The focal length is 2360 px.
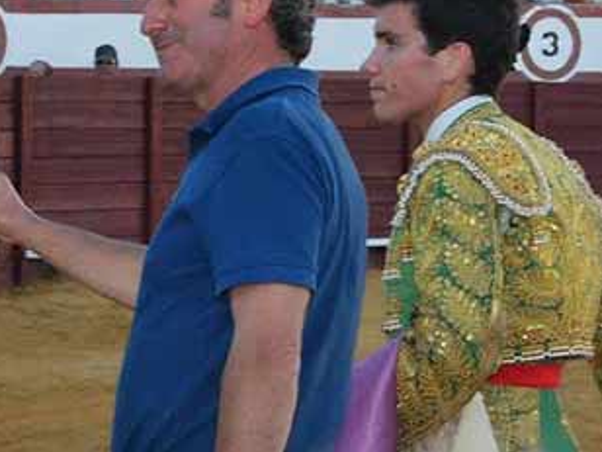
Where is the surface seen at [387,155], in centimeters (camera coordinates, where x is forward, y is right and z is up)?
(1444, 53, 43)

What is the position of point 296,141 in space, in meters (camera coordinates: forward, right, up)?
(2.39, 0.00, 0.09)

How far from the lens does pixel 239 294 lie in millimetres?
2349

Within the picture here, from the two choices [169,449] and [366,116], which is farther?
[366,116]

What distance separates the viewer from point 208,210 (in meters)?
2.39

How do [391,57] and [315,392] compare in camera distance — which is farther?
[391,57]

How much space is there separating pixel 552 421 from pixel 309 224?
0.85 m

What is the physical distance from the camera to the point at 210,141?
247 cm

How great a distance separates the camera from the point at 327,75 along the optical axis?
14553mm

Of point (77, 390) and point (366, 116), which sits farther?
point (366, 116)

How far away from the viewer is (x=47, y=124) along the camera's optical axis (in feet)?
41.9

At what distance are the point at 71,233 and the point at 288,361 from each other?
29.3 inches

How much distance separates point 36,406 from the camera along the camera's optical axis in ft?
29.5

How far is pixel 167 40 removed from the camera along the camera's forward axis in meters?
2.52

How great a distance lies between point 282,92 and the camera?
246cm

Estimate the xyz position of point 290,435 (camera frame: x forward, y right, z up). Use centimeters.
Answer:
(248, -1, -22)

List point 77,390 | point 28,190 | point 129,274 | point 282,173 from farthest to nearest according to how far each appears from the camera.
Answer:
point 28,190, point 77,390, point 129,274, point 282,173

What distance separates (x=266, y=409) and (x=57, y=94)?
34.6 ft

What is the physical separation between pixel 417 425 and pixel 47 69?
399 inches

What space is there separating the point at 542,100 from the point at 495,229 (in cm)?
1213

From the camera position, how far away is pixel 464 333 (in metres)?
2.90

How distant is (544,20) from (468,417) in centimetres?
1334

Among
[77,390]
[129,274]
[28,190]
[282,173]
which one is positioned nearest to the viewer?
[282,173]
